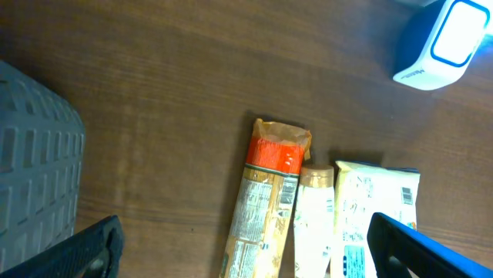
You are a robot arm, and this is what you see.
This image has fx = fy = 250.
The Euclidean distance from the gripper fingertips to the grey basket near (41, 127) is 18.5 centimeters.
